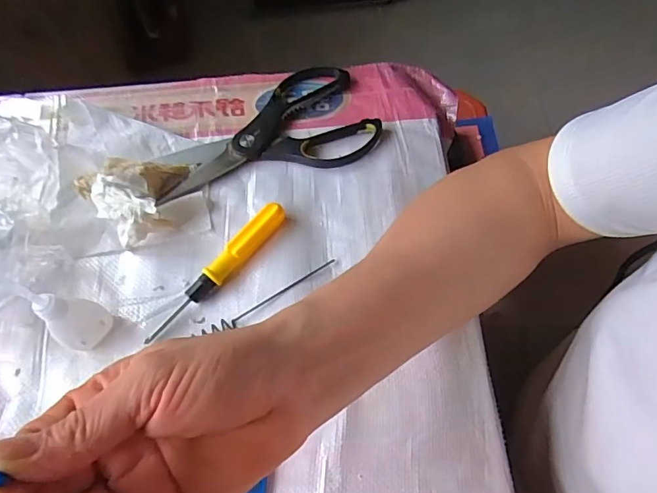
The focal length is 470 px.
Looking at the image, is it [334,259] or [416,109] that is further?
[416,109]

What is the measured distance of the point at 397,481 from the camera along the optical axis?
296mm

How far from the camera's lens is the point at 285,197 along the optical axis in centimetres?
41.1

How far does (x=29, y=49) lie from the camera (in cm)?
119.3

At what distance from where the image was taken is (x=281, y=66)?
235.1 centimetres

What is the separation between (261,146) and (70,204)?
0.570 ft

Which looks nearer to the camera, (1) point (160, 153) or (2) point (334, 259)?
(2) point (334, 259)

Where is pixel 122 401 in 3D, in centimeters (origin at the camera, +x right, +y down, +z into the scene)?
(-7.9, 6.0, 18.3)

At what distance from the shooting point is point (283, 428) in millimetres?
211

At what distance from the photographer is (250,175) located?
0.427 meters

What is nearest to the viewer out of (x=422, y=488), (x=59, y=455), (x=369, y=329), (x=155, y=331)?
(x=59, y=455)

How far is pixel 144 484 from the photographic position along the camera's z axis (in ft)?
0.663

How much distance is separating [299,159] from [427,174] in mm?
114

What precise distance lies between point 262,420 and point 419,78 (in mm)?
390

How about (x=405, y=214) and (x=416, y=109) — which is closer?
(x=405, y=214)

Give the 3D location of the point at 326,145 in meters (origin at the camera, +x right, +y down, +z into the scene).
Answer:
(-0.001, -0.093, 0.435)

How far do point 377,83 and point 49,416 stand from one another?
0.388m

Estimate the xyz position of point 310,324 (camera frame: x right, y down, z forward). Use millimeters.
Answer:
(-9, 39, 234)

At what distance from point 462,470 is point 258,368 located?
6.83 inches

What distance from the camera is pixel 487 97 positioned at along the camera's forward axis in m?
1.481

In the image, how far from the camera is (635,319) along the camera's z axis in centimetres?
25.8

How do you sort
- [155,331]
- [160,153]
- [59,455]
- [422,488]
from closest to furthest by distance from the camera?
[59,455]
[422,488]
[155,331]
[160,153]

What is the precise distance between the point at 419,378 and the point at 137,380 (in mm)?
199
